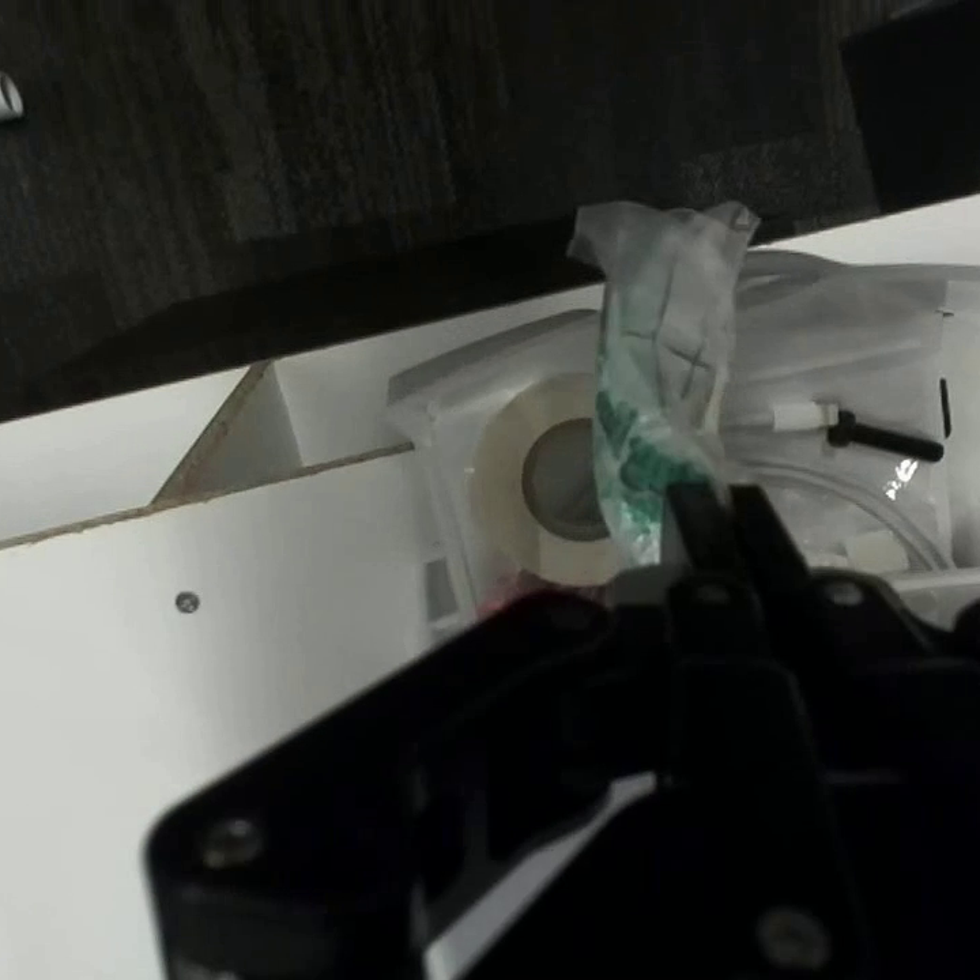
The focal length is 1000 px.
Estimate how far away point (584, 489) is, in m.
0.266
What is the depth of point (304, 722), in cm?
35.6
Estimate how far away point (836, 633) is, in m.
0.118
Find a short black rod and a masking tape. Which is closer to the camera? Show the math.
Short black rod: at (890, 438), depth: about 27.7 cm
Masking tape: at (505, 478), depth: about 25.2 cm
Comparison: 25.2 < 27.7
Answer: masking tape
